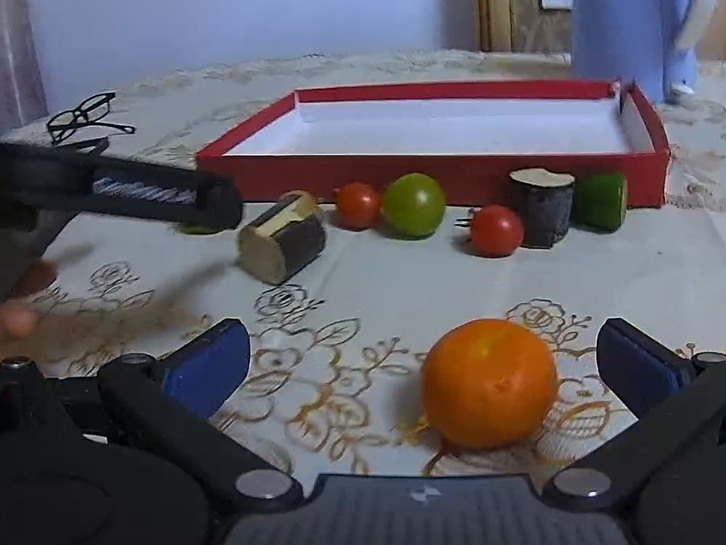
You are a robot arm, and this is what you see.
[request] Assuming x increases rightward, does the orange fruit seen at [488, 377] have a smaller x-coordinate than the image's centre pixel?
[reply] no
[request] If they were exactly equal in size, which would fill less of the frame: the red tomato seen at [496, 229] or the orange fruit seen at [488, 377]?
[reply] the red tomato
